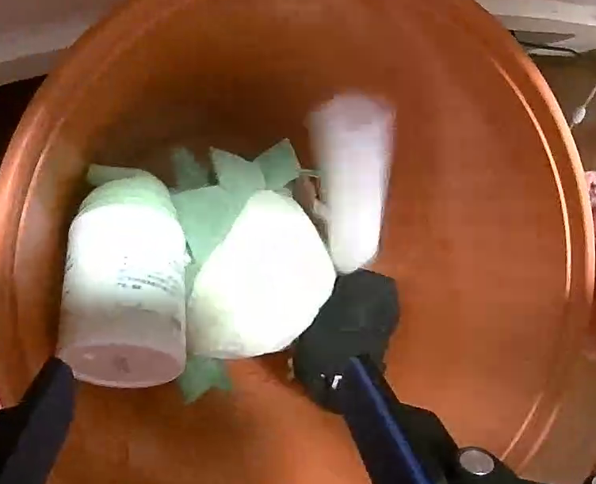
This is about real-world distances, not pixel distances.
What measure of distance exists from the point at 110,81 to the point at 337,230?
149mm

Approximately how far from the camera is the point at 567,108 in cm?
53.9

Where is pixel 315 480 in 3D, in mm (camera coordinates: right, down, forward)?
(12, 117, 222)

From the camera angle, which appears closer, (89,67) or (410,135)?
(89,67)

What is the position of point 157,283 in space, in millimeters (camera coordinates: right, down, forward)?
(-51, 15, 173)

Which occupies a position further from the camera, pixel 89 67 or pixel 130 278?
pixel 130 278

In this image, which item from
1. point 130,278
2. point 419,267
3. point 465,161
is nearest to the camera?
point 130,278

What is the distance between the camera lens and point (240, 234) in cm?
21.3

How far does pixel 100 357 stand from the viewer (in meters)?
0.16

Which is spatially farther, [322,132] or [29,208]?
[322,132]

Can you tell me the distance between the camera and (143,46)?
0.14 meters

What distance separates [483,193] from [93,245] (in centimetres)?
18.4

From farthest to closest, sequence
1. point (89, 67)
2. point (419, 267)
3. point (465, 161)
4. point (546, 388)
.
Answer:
1. point (419, 267)
2. point (465, 161)
3. point (546, 388)
4. point (89, 67)

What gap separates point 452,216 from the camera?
10.32 inches

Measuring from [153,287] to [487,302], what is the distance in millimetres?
174

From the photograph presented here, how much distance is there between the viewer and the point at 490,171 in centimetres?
22.4

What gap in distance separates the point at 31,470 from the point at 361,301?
21.0cm

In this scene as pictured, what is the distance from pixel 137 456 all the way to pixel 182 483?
0.076 ft

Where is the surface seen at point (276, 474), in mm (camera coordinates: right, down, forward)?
(-7, 113, 218)

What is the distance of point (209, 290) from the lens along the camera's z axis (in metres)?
0.21

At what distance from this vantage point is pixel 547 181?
0.20 meters

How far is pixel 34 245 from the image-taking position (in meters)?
0.13

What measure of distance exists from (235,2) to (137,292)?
0.353 feet
